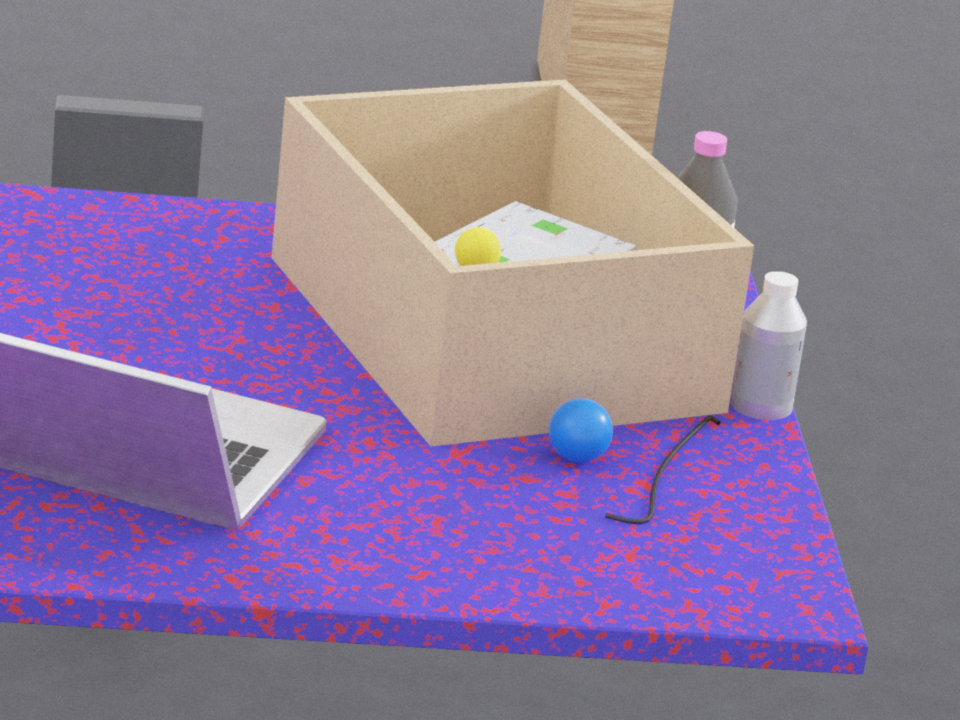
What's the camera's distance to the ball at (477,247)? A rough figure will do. Roughly 10 ft
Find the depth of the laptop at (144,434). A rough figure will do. Roughly 9 ft
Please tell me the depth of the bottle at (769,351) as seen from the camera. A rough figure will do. Roughly 10 ft
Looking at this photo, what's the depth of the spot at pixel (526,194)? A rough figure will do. Roughly 11 ft
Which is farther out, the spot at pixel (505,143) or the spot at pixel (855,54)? The spot at pixel (855,54)
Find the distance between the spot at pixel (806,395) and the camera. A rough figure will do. Roughly 16 ft
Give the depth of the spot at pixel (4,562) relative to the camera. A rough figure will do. Roughly 9 ft
